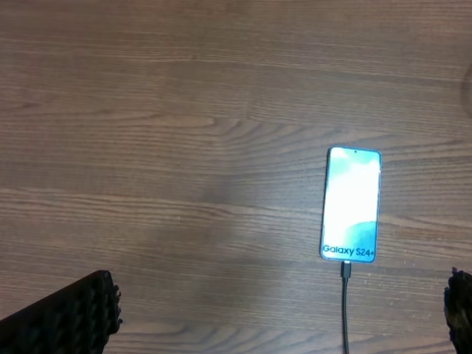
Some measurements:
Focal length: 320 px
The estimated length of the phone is 155 millimetres.
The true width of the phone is 77 millimetres.
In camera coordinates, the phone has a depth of 445 millimetres.
